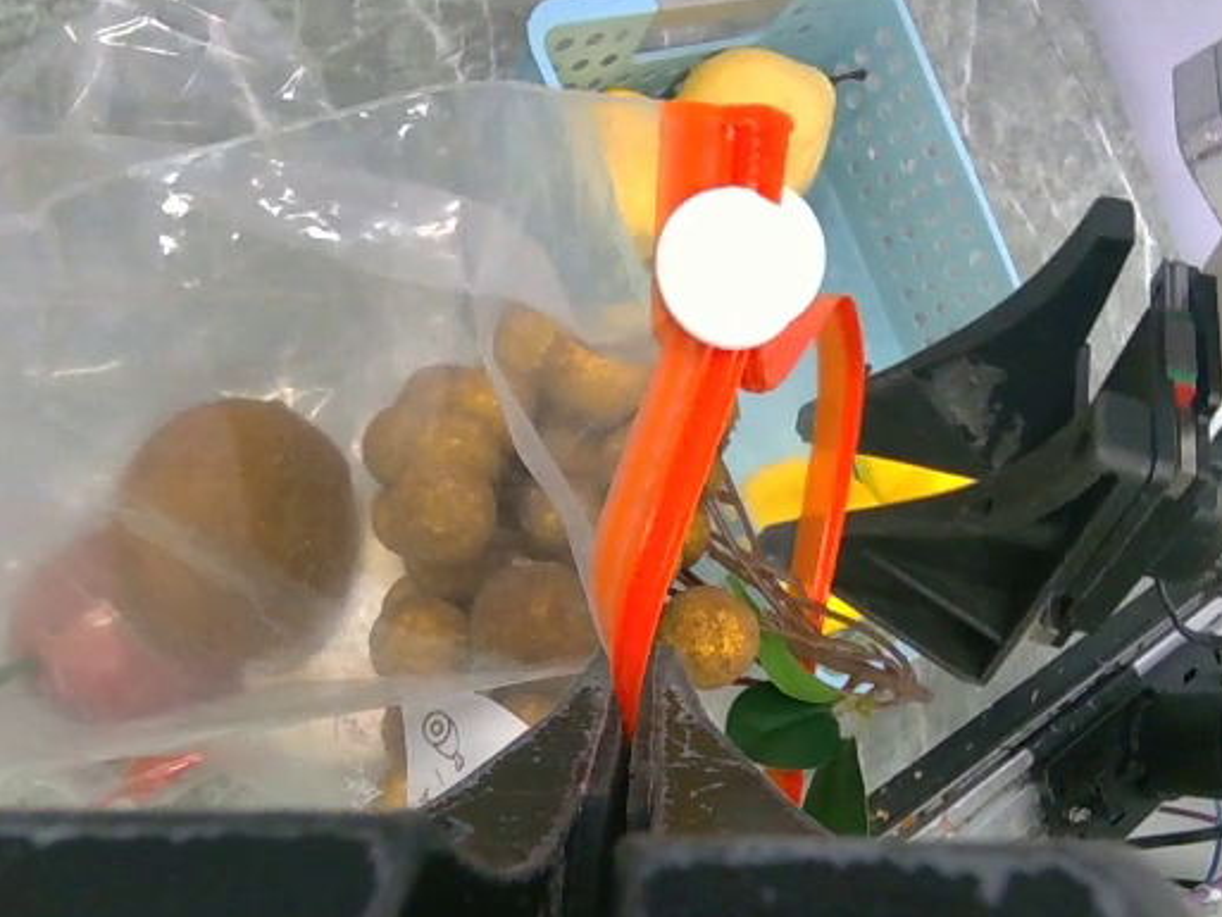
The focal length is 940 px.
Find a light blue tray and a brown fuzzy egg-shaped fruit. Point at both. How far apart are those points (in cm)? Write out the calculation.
Light blue tray: at (913, 241), depth ≈ 49.1 cm
Brown fuzzy egg-shaped fruit: at (237, 539), depth ≈ 29.1 cm
Difference in the image plane ≈ 30.7 cm
Depth difference = 49.1 - 29.1 = 20.0 cm
Straight-line distance = sqrt(difference in the image plane^2 + depth difference^2) = sqrt(30.7^2 + 20.0^2) = 36.6 cm
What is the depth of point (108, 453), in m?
0.299
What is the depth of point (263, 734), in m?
0.300
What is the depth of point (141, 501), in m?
0.291
